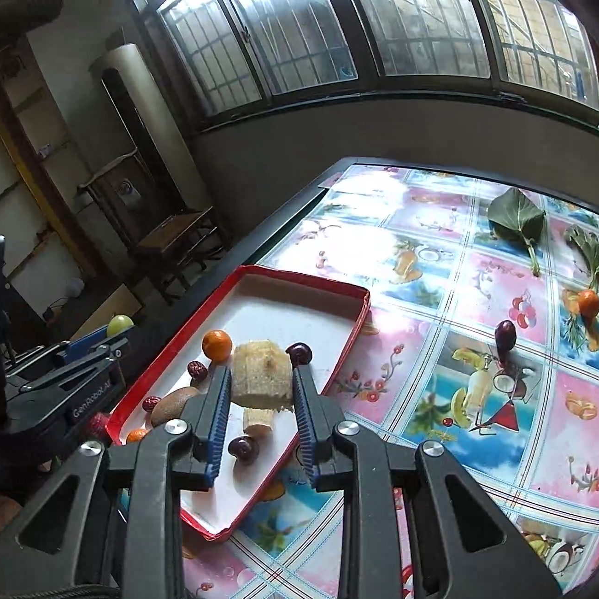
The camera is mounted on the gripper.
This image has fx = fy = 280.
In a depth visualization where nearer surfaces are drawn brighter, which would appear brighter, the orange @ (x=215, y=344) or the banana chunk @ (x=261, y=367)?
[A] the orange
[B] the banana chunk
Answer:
[B]
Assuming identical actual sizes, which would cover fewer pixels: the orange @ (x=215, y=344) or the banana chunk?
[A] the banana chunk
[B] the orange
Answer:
[B]
